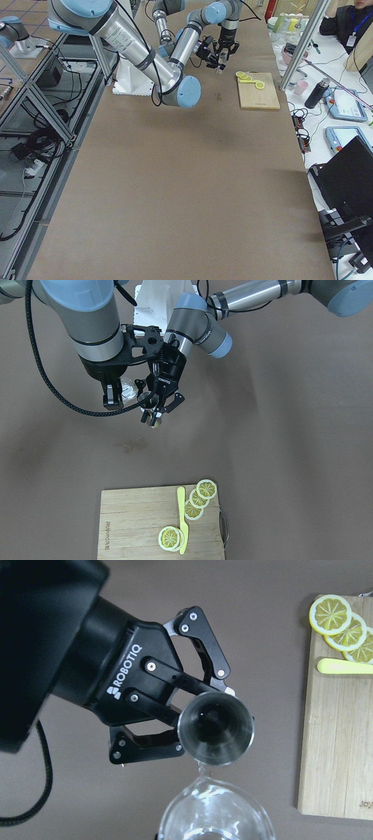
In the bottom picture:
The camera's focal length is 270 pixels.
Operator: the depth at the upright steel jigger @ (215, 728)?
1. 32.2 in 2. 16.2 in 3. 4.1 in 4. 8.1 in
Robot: 4
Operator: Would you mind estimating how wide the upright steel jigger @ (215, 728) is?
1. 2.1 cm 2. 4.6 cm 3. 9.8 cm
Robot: 2
